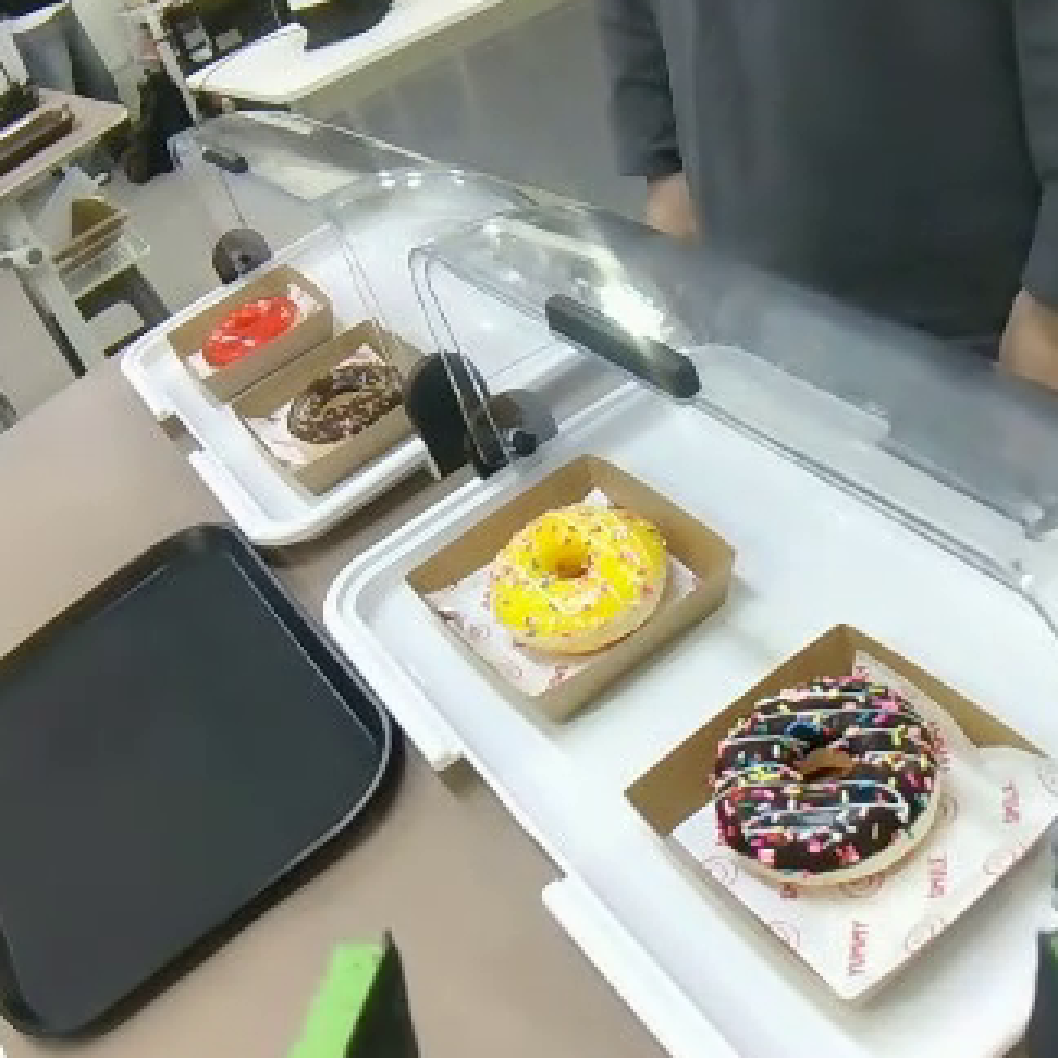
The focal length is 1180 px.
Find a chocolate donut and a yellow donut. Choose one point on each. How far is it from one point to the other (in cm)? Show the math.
Chocolate donut: pixel (827, 775), depth ≈ 45.6 cm
Yellow donut: pixel (582, 573), depth ≈ 60.3 cm
Offset in the image plane ≈ 13.5 cm
Depth offset = 60.3 − 45.6 = 14.7 cm
Distance = √(offset in the image plane² + depth offset²) = √(13.5² + 14.7²) = 20.0 cm
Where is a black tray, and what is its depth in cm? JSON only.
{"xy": [174, 749], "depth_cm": 63.6}
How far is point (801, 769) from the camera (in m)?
0.46
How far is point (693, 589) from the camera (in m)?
0.59
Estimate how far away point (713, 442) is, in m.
0.69
